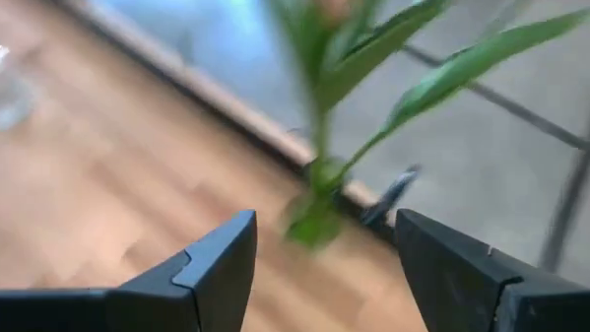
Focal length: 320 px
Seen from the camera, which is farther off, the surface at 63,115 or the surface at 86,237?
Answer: the surface at 63,115
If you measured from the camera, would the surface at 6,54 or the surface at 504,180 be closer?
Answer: the surface at 6,54
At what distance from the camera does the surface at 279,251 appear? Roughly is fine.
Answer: roughly 358mm
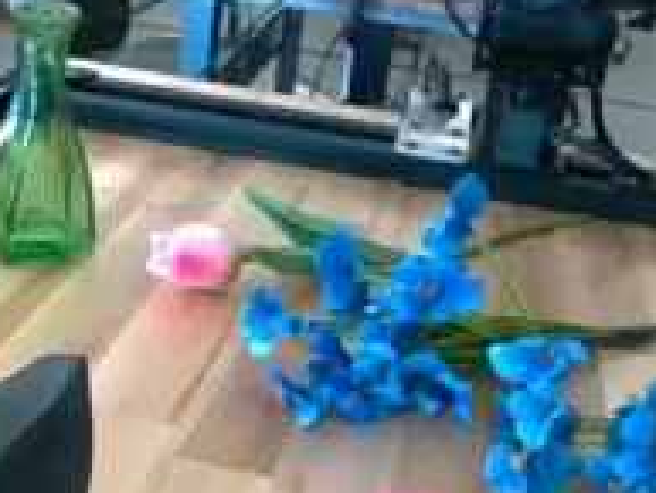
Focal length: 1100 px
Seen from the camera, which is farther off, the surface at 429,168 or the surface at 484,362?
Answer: the surface at 429,168
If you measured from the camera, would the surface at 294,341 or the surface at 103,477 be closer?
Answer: the surface at 103,477
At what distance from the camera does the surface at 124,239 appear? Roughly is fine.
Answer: roughly 609mm
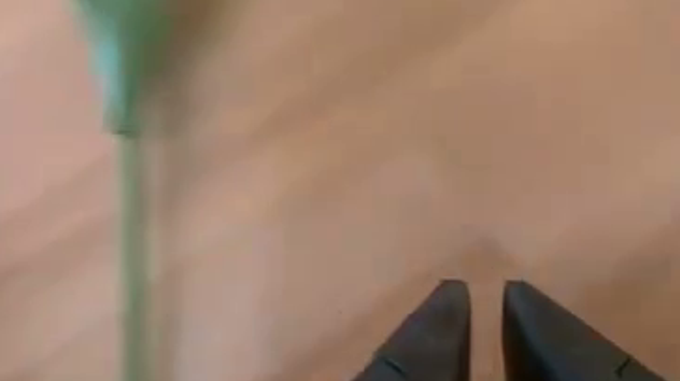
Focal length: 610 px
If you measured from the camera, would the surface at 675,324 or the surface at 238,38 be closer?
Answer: the surface at 675,324
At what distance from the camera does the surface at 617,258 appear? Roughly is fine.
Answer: roughly 150mm
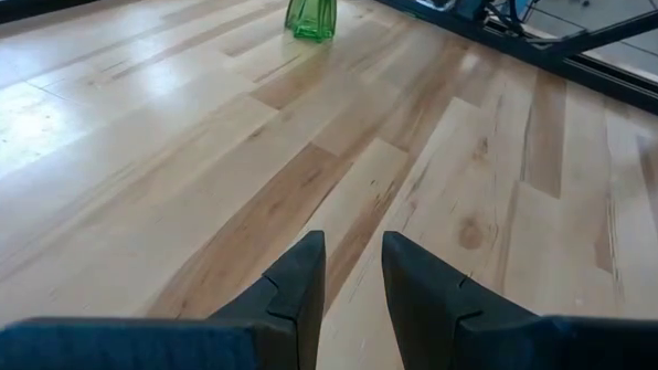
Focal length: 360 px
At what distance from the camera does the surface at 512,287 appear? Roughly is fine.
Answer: roughly 252mm
